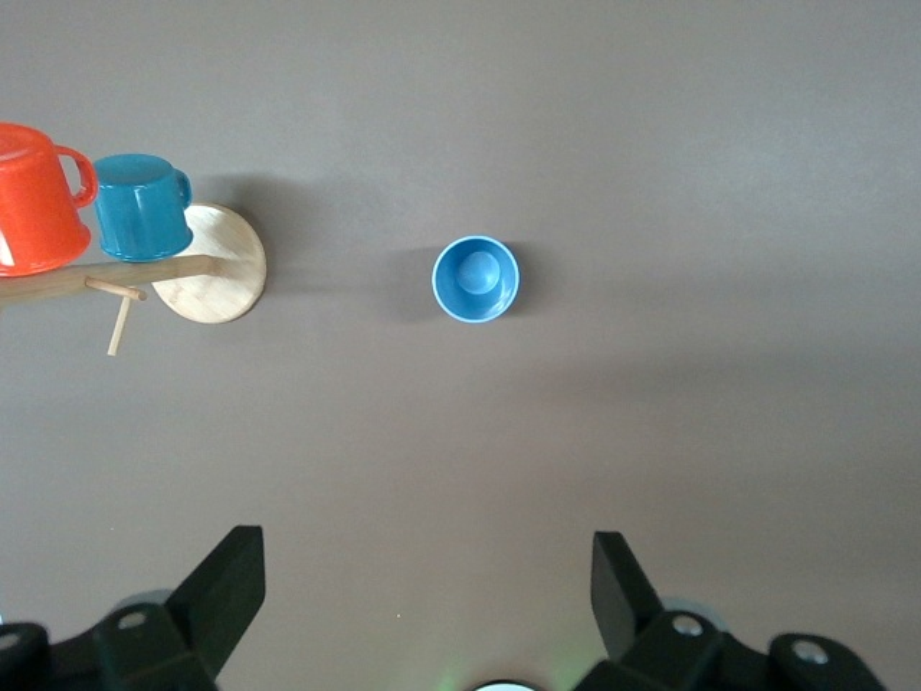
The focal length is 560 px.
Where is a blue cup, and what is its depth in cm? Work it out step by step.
Location: (146, 195)
Edge pixels: (141, 155), (145, 261)
Span in the image = √((145 - 141)² + (261 - 155)²) = 106 px
Real span ≈ 9.0 cm
Depth = focal length · real span / span in the image = 560 · 9.0 / 106 = 47.5 cm
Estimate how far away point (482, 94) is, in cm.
57.0
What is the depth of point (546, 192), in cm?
58.8
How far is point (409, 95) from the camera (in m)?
0.573
